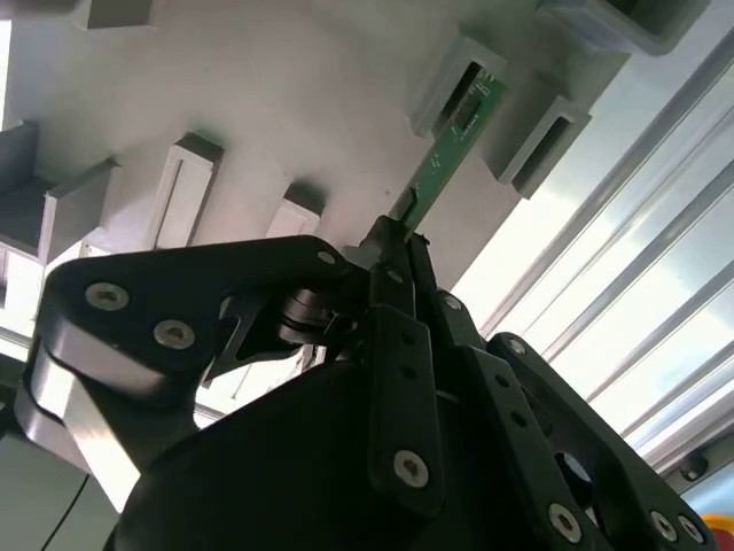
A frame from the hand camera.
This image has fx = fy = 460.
Tell me whether the point at (x=611, y=111) is closer to the camera than the point at (x=618, y=232). Answer: yes
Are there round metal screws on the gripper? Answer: Yes, several round metal screws are visible on it.
Is the point at (x=369, y=416) further back in the scene than the point at (x=325, y=245)? Answer: no
How much more distant from the viewpoint is the point at (x=649, y=257) than the thin green ram stick at (x=455, y=138)? Answer: 5.8 cm
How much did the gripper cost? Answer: Can't tell from the photo.
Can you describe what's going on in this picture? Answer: A black robotic gripper holds a narrow green circuit board above a grey surface with slotted blocks, beside shiny ridged metal rails.
What's the z-distance of the point at (x=609, y=173) from the camera? Answer: 19.2 cm
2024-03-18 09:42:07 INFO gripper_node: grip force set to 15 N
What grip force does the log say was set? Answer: The log says the grip force was set to 15 N.
